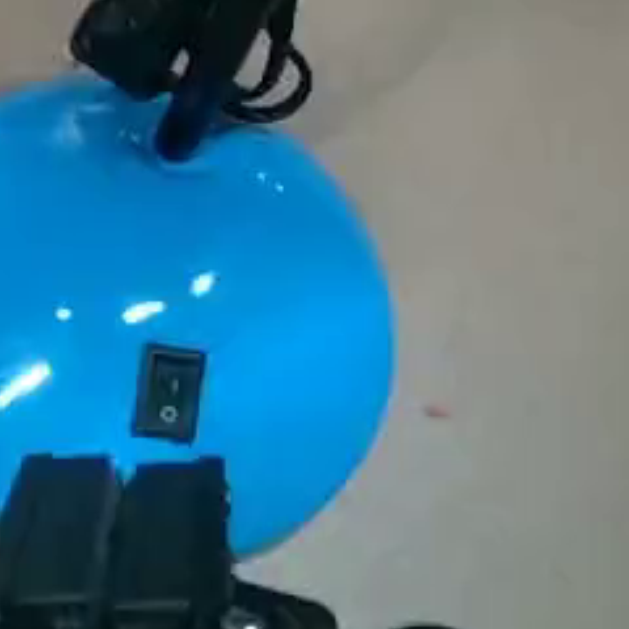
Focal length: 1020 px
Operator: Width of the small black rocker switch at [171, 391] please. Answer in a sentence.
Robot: It measures about 1.4 cm.
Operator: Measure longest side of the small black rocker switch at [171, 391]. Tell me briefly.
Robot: around 2.1 cm
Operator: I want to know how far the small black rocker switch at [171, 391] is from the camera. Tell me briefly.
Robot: Around 22.7 cm.
